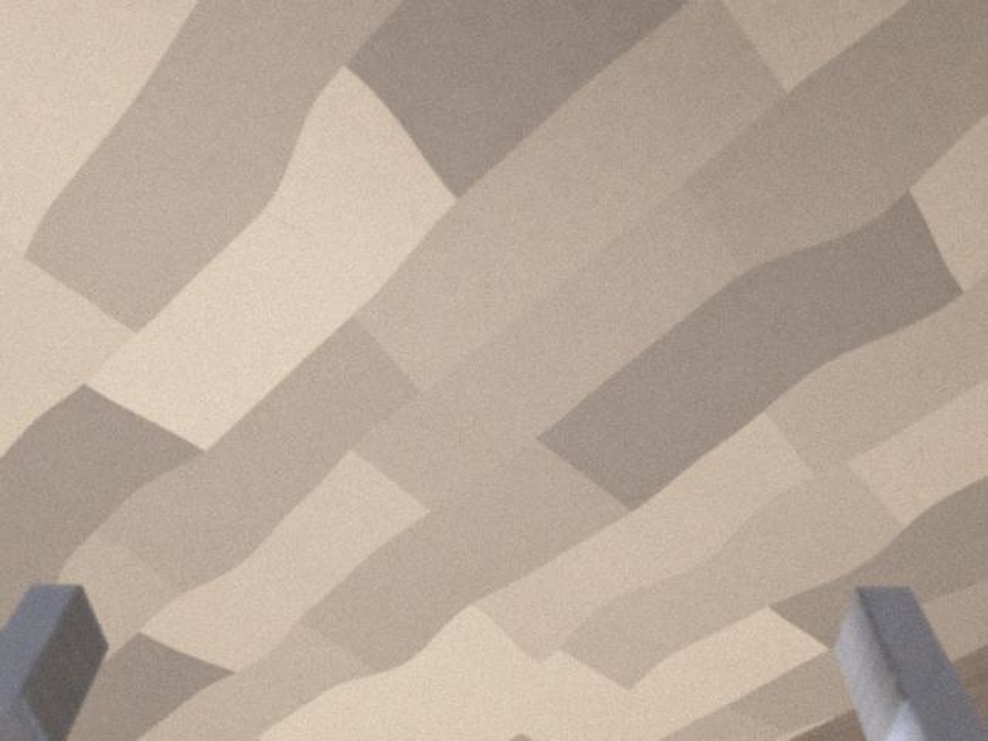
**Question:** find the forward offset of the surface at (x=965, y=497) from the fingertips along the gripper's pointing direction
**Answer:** Roughly 0.179 metres.

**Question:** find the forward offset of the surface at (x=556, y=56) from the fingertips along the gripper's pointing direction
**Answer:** Roughly 0.179 metres.

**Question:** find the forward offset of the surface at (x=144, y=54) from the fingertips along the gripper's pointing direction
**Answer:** Roughly 0.177 metres.

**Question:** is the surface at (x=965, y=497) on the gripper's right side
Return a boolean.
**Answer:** True

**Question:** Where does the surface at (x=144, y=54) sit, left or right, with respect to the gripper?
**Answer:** Left.

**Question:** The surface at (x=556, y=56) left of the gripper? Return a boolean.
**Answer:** False

